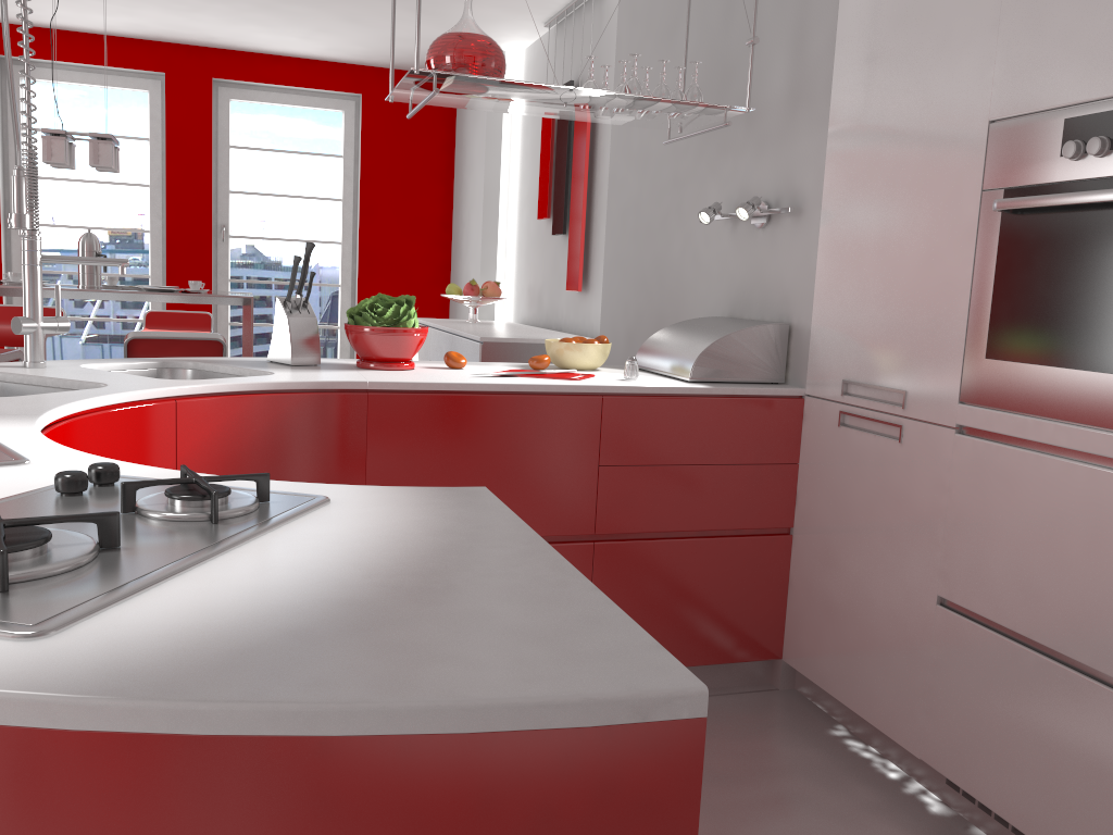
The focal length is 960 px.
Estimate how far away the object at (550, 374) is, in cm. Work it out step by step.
Edges: (493, 373), (595, 376)
Actual size ≈ 28.3 cm
Apparent size = sqrt((595 - 493)^2 + (376 - 373)^2) = 102 px
Distance = focal length * actual size / apparent size = 960 * 28.3 / 102 = 266.4 cm
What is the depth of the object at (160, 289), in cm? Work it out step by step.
Edges: (138, 288), (181, 289)
Actual size ≈ 20.6 cm
Apparent size = sqrt((181 - 138)^2 + (289 - 288)^2) = 43 px
Distance = focal length * actual size / apparent size = 960 * 20.6 / 43 = 459.9 cm
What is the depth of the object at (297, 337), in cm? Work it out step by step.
Edges: (291, 303), (291, 365)
Actual size ≈ 16.9 cm
Apparent size = 365 - 303 = 62 px
Distance = focal length * actual size / apparent size = 960 * 16.9 / 62 = 261.7 cm
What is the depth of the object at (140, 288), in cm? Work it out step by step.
Edges: (111, 288), (163, 288)
Actual size ≈ 25.9 cm
Apparent size = 163 - 111 = 52 px
Distance = focal length * actual size / apparent size = 960 * 25.9 / 52 = 478.2 cm
